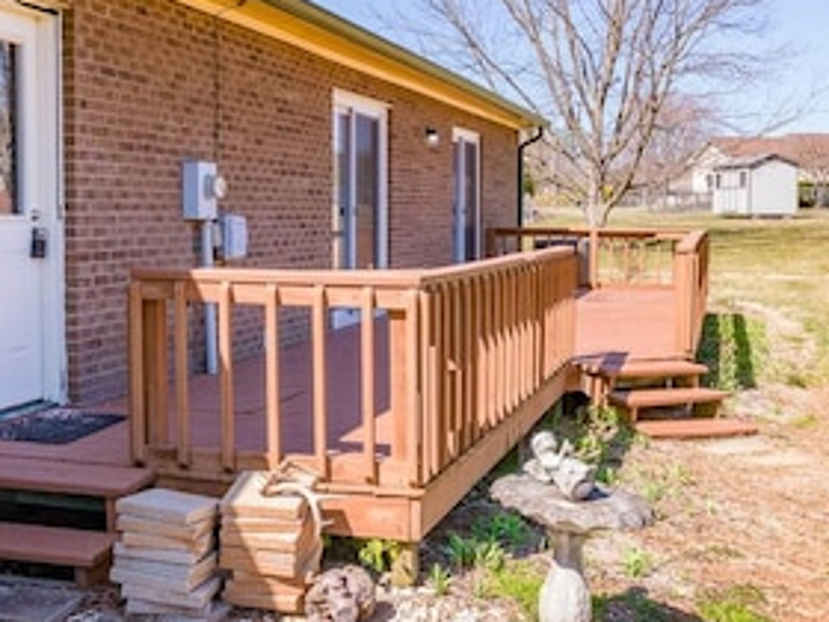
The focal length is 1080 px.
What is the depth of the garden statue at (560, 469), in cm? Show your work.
Endpoints: (529, 447), (597, 486)
Real size: about 28.4 cm
Size in the image = sqrt((597 - 529)^2 + (486 - 447)^2) = 78 px
Depth = focal length * real size / size in the image = 1080 * 28.4 / 78 = 393.2 cm
